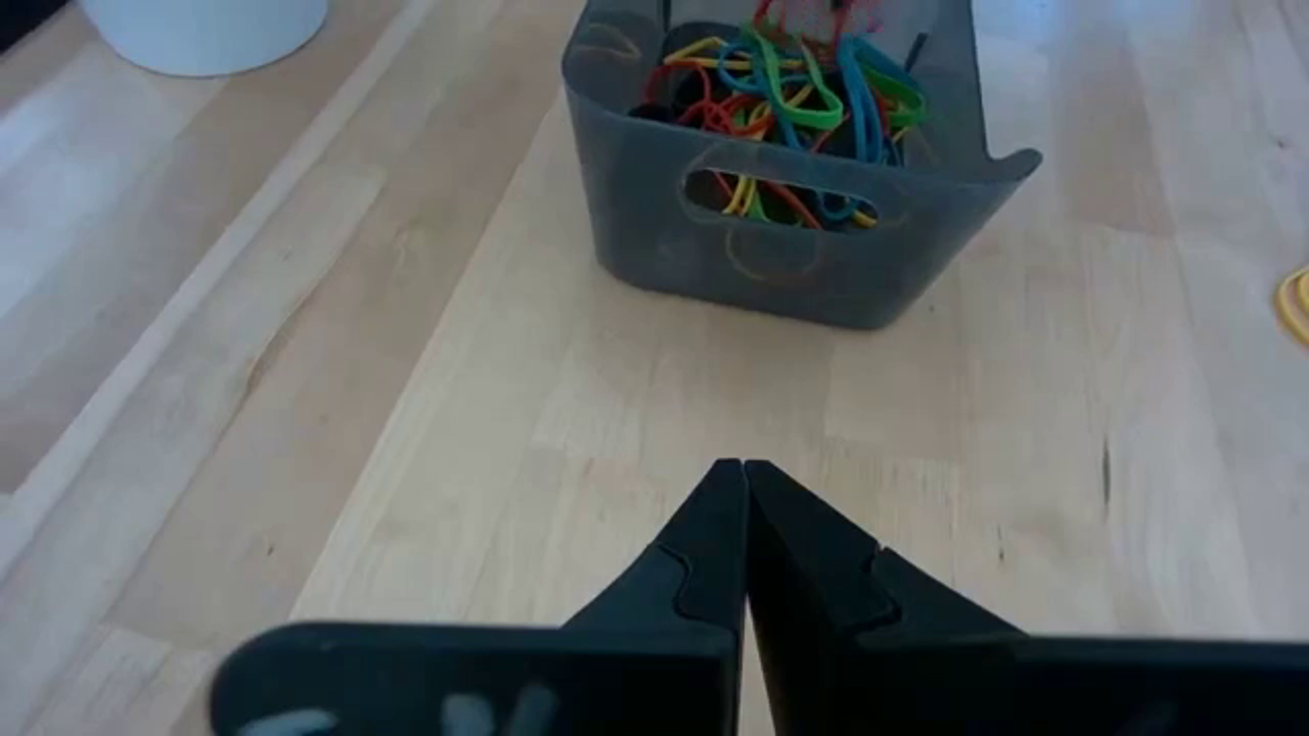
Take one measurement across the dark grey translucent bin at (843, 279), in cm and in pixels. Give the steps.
Actual size ≈ 13.1 cm
Edges: (581, 164), (1037, 164)
Size in the image = 1037 - 581 = 456 px
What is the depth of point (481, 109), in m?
0.295
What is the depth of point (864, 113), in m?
0.255
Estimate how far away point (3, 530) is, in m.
0.189
